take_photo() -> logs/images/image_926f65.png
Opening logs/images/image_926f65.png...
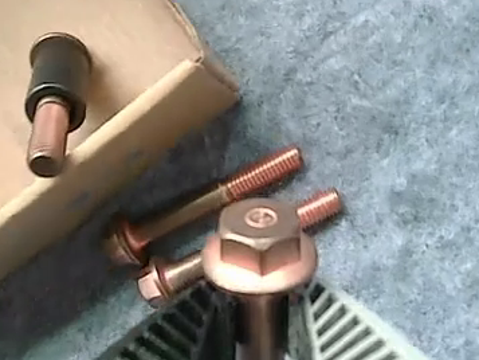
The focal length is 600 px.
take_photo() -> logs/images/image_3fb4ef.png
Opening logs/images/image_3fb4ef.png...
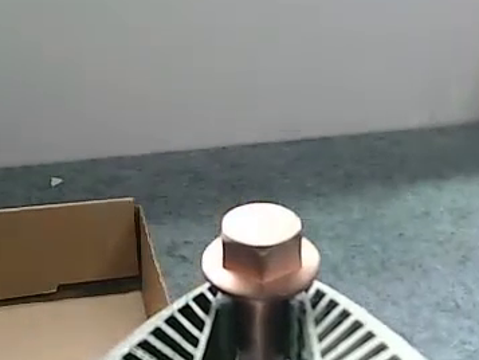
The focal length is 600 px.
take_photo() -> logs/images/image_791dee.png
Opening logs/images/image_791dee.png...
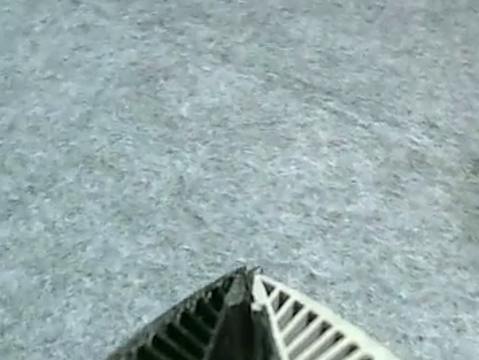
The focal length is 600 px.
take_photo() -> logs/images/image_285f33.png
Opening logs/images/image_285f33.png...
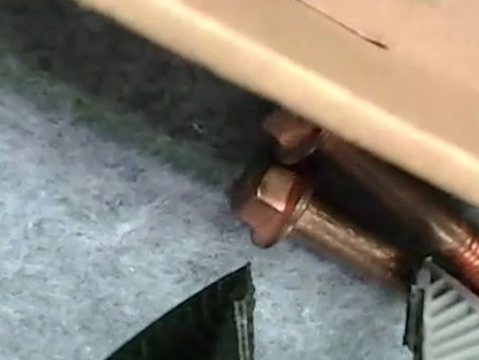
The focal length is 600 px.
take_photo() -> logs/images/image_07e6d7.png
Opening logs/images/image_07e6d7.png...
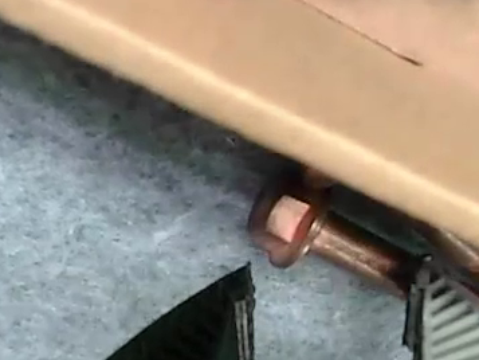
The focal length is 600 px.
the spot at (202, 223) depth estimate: 11.4 centimeters
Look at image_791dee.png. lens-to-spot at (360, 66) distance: 23.3 centimeters
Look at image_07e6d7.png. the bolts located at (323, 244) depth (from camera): 10.8 centimeters
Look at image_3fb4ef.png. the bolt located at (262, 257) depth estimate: 10.7 centimeters
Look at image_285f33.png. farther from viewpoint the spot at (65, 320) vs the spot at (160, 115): the spot at (65, 320)
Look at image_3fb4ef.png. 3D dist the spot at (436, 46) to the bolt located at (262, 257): 53.4 centimeters
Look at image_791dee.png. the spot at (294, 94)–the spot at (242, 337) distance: 13.0 centimeters
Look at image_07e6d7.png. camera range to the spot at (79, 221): 11.9 centimeters
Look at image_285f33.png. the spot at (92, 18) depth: 10.1 centimeters
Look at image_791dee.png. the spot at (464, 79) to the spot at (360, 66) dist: 3.9 centimeters
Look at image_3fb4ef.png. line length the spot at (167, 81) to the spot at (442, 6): 26.7 centimeters
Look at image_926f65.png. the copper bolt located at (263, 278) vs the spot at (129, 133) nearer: the copper bolt located at (263, 278)
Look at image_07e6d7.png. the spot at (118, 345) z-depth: 13.5 centimeters
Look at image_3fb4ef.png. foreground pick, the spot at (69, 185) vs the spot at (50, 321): the spot at (50, 321)
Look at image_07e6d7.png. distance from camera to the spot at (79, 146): 11.0 centimeters
